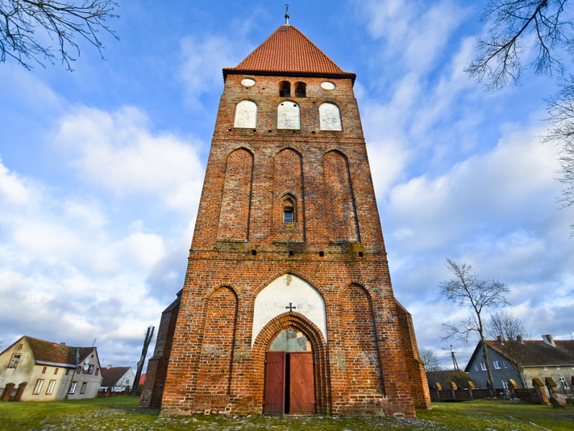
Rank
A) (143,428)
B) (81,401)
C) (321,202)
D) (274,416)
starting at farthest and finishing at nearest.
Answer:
(81,401) > (321,202) > (274,416) > (143,428)

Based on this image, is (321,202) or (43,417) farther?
(321,202)

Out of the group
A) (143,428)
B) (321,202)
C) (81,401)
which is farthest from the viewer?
(81,401)

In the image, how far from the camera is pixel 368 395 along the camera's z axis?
734 cm

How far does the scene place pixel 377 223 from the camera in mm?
9758

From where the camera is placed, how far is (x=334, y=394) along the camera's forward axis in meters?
7.33

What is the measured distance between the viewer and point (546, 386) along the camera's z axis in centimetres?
1440

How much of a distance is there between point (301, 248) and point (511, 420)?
6622 millimetres

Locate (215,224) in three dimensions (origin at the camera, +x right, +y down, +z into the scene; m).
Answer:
(-2.24, 0.29, 9.54)

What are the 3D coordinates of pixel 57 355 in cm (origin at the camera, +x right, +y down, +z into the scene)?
(-2110, 1286, 2803)

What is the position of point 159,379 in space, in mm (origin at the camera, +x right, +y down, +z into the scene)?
(-3681, 4724, 8770)

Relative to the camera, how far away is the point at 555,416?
865 centimetres

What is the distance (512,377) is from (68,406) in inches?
1425

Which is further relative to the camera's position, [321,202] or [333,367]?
[321,202]

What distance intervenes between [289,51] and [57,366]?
31.7 metres

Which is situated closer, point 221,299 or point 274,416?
point 274,416

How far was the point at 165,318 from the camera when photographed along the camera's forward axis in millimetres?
9973

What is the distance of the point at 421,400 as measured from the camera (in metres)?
8.76

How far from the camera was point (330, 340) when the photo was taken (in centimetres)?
795

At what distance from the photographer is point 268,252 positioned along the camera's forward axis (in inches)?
359

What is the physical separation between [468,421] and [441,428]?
4.91 feet

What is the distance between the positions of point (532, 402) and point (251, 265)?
16.3m

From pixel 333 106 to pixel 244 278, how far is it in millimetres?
8537
